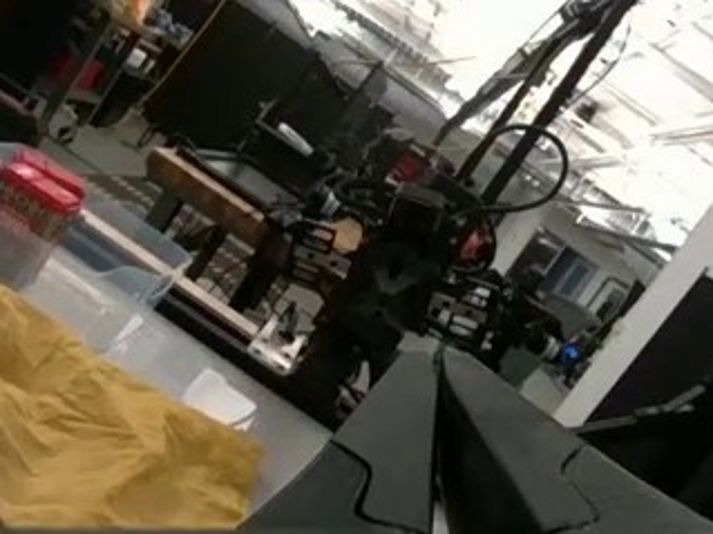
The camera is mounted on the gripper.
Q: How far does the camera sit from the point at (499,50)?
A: 4.65 m
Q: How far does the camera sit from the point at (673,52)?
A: 4.19 m
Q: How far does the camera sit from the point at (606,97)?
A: 4.54 m
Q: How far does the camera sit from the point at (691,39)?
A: 4.10 m
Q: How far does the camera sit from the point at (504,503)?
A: 0.07 m
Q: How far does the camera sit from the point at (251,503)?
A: 0.53 m
